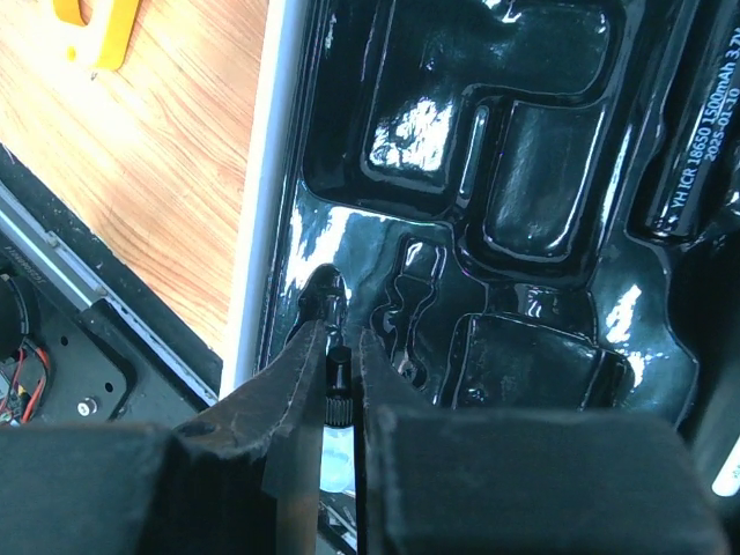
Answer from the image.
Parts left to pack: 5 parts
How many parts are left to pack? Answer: 5 parts
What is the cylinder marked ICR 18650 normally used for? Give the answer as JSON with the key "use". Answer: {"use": "storing electrical energy to power a device"}
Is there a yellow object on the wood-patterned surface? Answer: Yes, at the top left.
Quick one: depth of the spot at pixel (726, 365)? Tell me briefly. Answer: That's 14.5 centimeters.
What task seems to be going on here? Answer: The gripper seems to be putting a small item into a moulded tray or taking it out.
